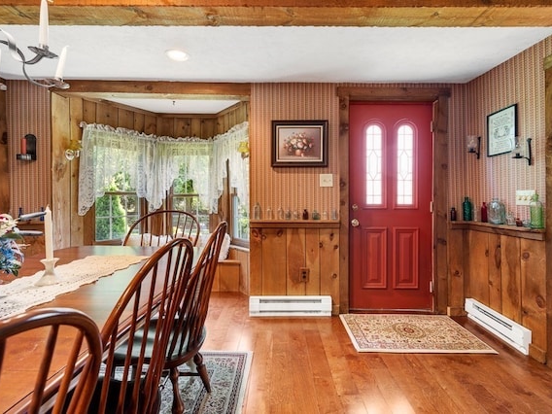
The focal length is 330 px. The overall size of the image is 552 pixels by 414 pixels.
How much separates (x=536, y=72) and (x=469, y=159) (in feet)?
3.06

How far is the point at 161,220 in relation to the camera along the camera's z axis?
163 inches

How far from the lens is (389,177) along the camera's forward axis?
318 centimetres

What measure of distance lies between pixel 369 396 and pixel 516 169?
6.57 feet

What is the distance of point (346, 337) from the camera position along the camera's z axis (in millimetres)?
2579

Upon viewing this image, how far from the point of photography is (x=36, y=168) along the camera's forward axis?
10.2 feet

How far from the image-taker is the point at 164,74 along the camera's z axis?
2.95m

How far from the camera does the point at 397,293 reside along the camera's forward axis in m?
3.19

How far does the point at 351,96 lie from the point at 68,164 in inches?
115

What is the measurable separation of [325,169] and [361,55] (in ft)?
3.36

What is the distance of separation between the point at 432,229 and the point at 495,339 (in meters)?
1.04

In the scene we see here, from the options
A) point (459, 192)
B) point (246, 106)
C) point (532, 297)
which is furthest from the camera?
point (246, 106)

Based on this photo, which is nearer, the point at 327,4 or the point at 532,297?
the point at 327,4

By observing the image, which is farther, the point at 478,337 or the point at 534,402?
the point at 478,337

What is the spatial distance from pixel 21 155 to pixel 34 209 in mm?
499

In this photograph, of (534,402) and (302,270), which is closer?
(534,402)

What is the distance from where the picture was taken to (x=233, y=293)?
3730 mm

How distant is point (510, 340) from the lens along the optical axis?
242 centimetres

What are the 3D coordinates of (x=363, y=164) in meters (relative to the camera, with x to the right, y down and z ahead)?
(0.86, -0.41, 3.18)

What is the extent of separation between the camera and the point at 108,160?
3.71 m

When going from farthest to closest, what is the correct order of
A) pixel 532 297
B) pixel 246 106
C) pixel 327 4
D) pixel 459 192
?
pixel 246 106 > pixel 459 192 > pixel 532 297 > pixel 327 4

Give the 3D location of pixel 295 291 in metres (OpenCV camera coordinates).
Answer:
(0.19, 0.80, 3.12)

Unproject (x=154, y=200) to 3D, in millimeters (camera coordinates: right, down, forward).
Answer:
(-1512, -79, 4092)
